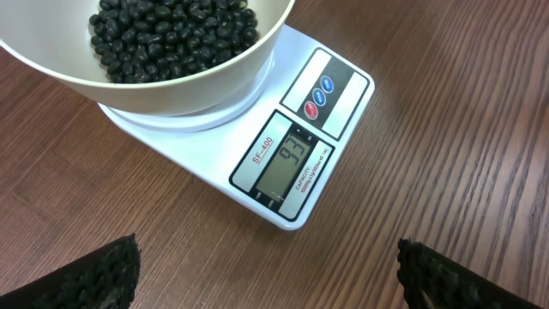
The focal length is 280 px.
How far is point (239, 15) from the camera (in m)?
0.207
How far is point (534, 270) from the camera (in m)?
0.219
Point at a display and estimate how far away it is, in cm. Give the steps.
Position in the image: (279, 175)
Opposite edges: (267, 195), (301, 139)
Apparent size = sqrt((301 - 267)^2 + (195 - 139)^2) = 66 px
Actual size: about 5.0 cm
Distance from the camera = focal length * actual size / apparent size = 280 * 5.0 / 66 = 21.2 cm
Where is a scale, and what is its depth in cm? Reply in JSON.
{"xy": [262, 144], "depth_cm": 20.8}
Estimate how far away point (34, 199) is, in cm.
20.3
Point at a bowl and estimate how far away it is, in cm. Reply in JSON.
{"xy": [46, 33], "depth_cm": 17.1}
